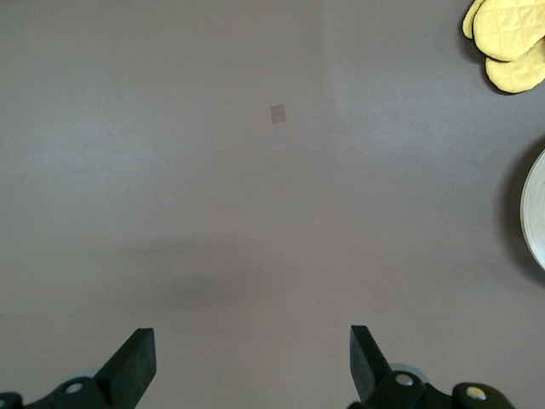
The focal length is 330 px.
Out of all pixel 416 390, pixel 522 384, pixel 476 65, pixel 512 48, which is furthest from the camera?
pixel 522 384

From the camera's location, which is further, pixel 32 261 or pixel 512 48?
pixel 32 261

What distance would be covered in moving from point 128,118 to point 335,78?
37.7 cm

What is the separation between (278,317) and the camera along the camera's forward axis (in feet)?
2.008

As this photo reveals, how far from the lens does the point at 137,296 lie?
24.75 inches

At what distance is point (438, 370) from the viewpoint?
60.0 cm

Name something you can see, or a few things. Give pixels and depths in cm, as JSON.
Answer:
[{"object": "yellow oven mitt", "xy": [509, 43], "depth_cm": 50.8}]

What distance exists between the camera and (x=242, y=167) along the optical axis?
58.9 cm

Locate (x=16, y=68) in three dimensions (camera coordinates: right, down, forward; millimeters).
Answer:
(-475, -256, 602)

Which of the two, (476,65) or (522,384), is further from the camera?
(522,384)

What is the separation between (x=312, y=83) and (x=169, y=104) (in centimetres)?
25.4

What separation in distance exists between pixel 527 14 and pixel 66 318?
37.63 inches

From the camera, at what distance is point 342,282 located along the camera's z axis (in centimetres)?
59.7

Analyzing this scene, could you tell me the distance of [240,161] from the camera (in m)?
0.588

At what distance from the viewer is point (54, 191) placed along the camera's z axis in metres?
0.620

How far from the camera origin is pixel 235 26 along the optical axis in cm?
56.6

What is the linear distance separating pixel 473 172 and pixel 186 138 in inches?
19.84

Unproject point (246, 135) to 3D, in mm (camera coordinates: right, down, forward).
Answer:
(-51, -127, 583)
